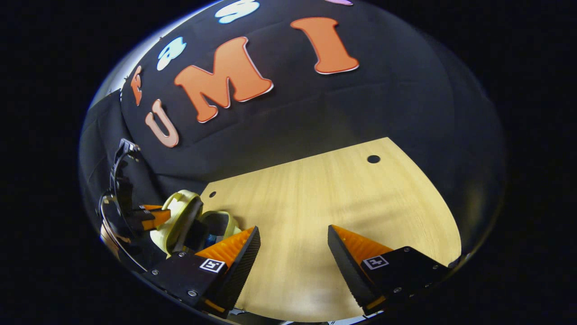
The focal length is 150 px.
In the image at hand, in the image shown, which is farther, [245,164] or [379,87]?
[245,164]

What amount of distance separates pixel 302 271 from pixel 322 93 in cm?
62.9

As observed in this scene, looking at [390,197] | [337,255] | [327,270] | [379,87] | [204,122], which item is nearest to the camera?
[337,255]

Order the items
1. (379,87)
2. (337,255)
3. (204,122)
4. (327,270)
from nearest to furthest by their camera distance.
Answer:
1. (337,255)
2. (327,270)
3. (379,87)
4. (204,122)

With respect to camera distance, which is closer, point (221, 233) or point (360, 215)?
point (360, 215)

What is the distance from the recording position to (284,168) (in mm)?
705

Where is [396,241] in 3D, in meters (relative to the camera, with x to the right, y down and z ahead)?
(0.265, 0.211, 0.238)

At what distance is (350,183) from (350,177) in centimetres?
3.5

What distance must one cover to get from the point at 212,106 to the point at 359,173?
644mm

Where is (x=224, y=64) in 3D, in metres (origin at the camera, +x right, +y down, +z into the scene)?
(-0.230, -0.410, 0.348)

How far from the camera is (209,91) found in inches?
16.80

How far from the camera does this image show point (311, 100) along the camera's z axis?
1.554 ft

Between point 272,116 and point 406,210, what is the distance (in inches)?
23.19

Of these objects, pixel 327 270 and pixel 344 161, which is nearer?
pixel 327 270

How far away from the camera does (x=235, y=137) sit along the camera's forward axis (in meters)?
0.604

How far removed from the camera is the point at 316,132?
58.4 cm

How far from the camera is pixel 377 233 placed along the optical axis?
0.288 meters

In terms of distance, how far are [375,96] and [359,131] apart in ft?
0.635

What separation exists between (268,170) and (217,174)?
0.333 metres

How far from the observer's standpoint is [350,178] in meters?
0.489

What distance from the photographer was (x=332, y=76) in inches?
15.54

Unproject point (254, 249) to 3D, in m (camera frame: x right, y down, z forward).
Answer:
(-0.035, 0.094, 0.120)

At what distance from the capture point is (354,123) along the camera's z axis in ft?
1.755
